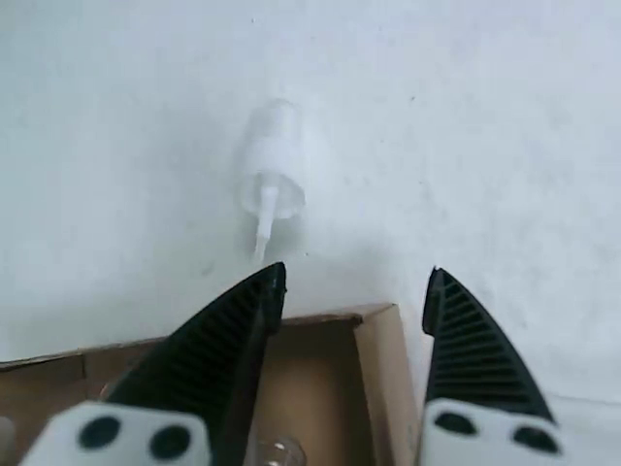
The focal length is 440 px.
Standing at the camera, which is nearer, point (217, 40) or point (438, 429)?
point (438, 429)

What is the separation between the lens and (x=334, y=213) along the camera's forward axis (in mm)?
174

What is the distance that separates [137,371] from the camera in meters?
0.090

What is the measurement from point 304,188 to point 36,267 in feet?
0.533

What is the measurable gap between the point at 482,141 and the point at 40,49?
24.6 centimetres

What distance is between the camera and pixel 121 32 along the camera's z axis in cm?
22.8

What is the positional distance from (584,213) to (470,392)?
8.9 centimetres

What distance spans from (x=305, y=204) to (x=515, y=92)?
8.6cm

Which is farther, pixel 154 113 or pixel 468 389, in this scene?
pixel 154 113

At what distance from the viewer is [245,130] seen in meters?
0.193

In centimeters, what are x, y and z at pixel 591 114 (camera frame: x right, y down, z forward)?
(9.3, -3.6, 14.3)

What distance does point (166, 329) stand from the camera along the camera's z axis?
7.98 inches

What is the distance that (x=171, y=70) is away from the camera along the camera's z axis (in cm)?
21.2

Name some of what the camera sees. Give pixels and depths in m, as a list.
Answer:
- table [485, 116]: 0.155 m

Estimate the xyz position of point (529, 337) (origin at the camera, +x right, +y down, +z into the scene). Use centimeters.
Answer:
(7.4, 3.7, 14.6)

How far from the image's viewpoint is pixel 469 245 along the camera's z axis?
15.5 centimetres

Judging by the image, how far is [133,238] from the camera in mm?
214
